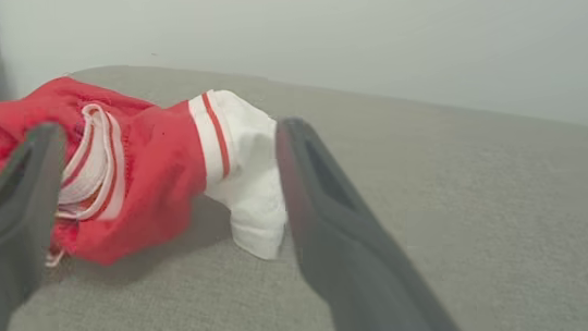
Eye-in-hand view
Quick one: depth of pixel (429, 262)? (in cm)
33.5 cm.
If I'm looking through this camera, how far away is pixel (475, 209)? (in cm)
38.6 cm.
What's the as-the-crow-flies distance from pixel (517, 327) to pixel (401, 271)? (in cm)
25.8 cm.
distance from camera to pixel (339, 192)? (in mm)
91 mm.
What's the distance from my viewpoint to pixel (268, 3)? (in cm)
70.7 cm.
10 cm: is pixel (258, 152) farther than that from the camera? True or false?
True.
